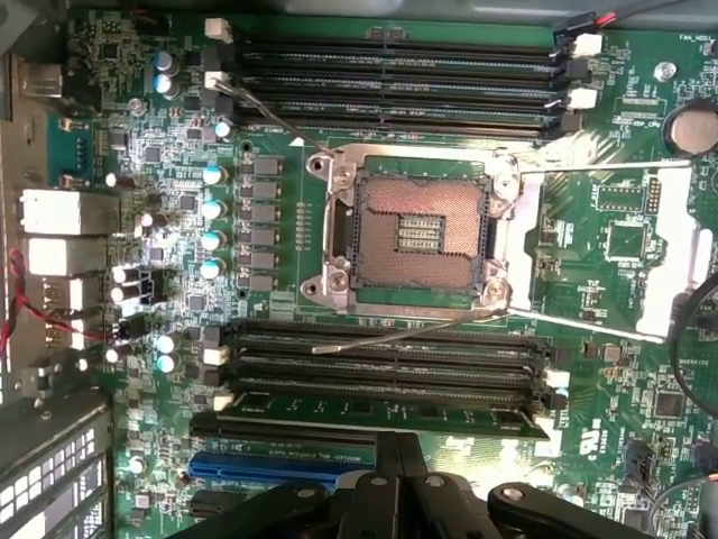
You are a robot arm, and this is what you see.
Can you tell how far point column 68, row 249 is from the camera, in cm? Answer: 18.0
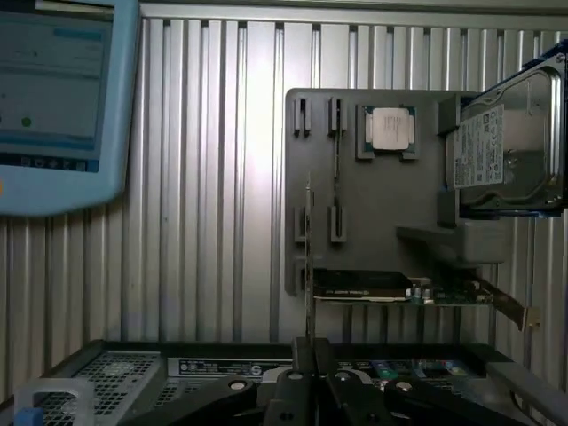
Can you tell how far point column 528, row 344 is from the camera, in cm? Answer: 38.1
